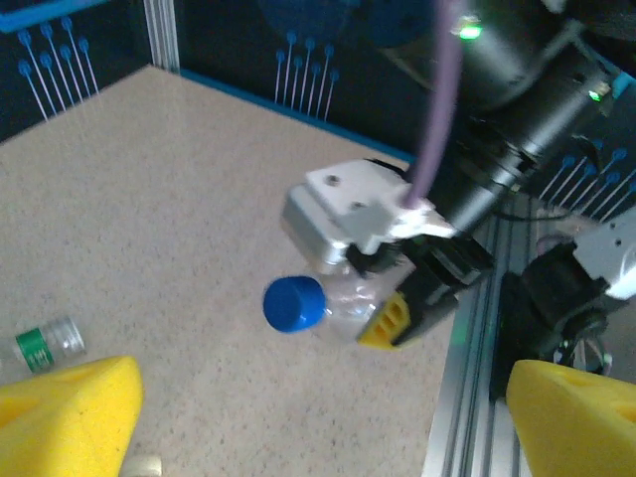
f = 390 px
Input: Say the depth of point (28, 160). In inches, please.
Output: 22.2 in.
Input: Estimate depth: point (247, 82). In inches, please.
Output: 31.0 in.
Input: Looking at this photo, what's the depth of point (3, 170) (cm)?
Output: 54.3 cm.
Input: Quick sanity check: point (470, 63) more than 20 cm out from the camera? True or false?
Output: False.
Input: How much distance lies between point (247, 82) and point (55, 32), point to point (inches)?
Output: 12.9 in.
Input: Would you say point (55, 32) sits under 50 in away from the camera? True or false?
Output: True.
